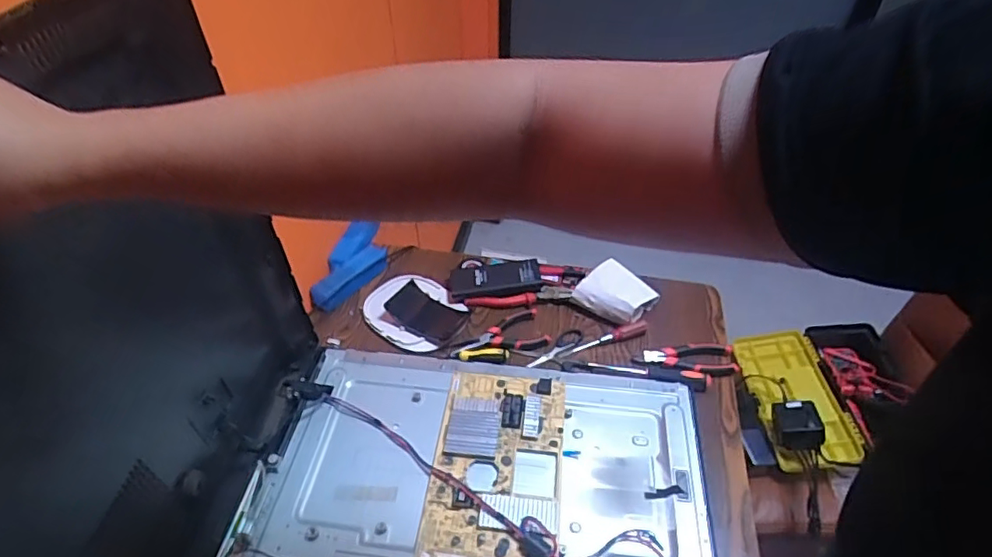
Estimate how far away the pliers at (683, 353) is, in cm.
86.7
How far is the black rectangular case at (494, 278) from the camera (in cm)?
98.4
